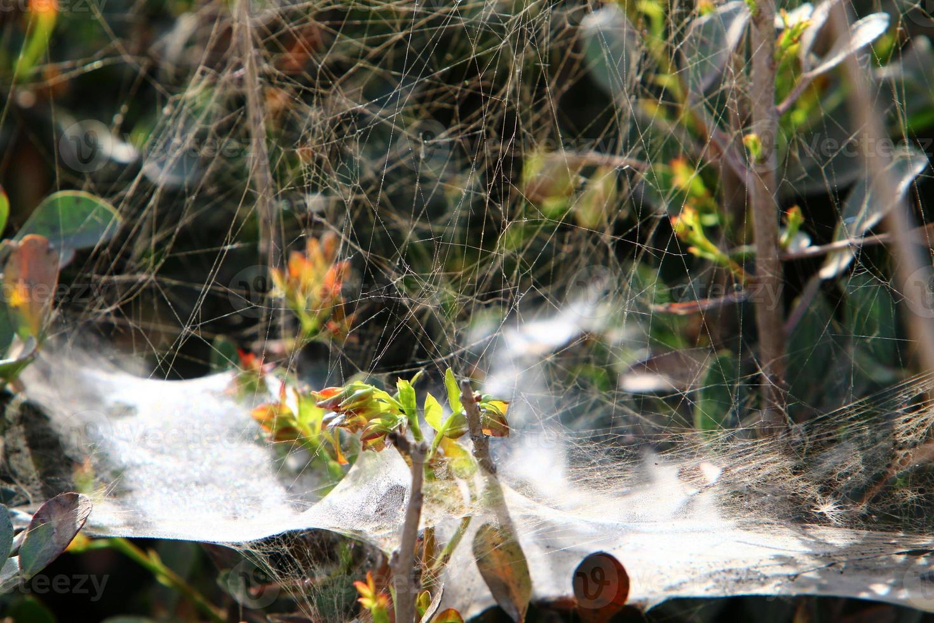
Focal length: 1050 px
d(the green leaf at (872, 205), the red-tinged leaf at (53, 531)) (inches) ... 9
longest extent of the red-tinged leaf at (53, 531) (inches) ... 1
